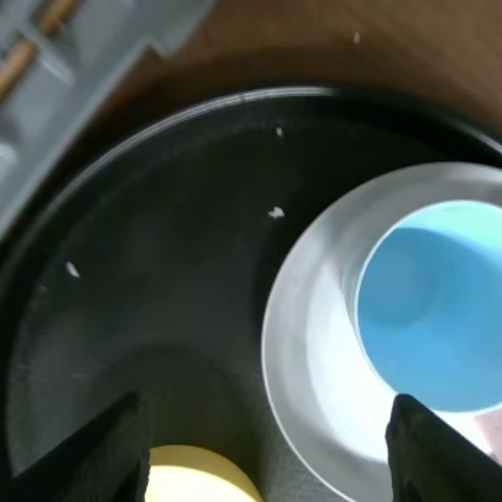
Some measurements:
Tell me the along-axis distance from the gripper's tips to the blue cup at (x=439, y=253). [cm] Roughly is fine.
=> 15
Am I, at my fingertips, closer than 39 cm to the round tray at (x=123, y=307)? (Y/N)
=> Y
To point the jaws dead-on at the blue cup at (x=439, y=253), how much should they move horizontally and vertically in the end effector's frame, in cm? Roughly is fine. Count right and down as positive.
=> +9, +3
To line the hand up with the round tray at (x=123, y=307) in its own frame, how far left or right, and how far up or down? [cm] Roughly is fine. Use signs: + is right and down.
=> -8, +6
